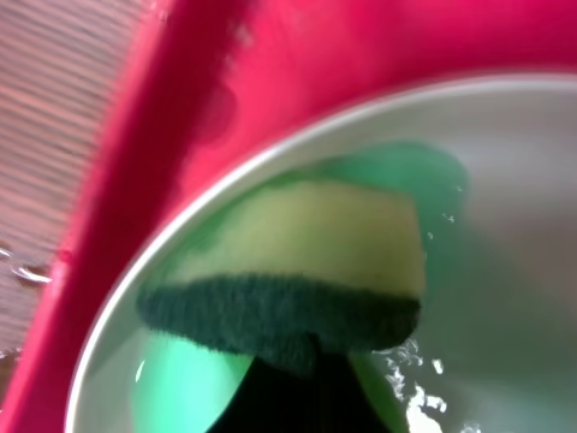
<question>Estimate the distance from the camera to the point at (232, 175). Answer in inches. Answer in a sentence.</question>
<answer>The range from the camera to the point at (232, 175) is 3.4 inches.</answer>
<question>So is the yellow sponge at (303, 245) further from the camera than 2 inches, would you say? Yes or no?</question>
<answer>yes</answer>
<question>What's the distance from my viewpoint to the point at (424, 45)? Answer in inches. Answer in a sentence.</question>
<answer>Seen from the camera, the point at (424, 45) lies at a depth of 3.1 inches.</answer>
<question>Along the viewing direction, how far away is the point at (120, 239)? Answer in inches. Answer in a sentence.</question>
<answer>The z-distance from the camera to the point at (120, 239) is 3.7 inches.</answer>
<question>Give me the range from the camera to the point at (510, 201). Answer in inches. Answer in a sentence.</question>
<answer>The range from the camera to the point at (510, 201) is 3.5 inches.</answer>
